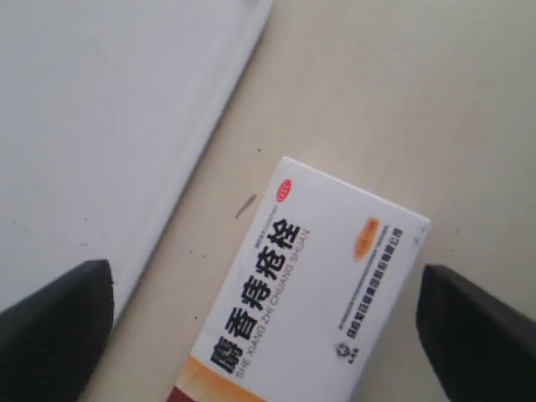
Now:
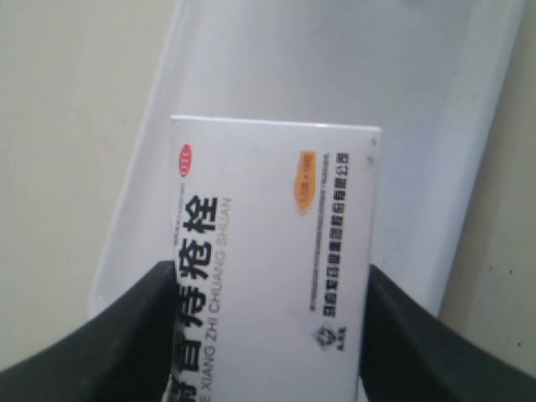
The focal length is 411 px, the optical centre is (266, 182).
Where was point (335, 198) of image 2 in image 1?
moved
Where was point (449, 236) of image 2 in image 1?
[162, 220]
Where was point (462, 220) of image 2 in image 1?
[176, 207]
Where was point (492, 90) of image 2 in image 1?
[224, 96]
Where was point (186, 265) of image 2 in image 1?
moved
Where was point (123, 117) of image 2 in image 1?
out of view
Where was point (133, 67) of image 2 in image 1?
out of view
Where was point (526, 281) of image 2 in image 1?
[212, 266]
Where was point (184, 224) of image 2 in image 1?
moved
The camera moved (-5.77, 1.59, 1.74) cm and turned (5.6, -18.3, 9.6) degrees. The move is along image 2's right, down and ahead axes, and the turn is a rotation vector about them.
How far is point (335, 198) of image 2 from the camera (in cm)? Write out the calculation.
Match in image 1: it moved, so can't triangulate
Depth by eye ≈ 9.4 cm
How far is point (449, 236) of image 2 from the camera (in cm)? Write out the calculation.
Match in image 1: (162, 220)
Lens distortion: small
With the camera's turn undone = (162, 220) rotated by (-5.6, 18.3, -9.6) degrees = (305, 265)
Parallax in x = 305 - 449 = -144 px
Pixels from centre = 305 - 266 = 39 px
Depth = (focal length × move right - pixels from centre × move ahead) / parallax = (411 × (-5.77) - 39 × 1.74) / (-144) = (-2371.47 - 67.86) / (-144) = -2439.33 / (-144) = 16.9 cm
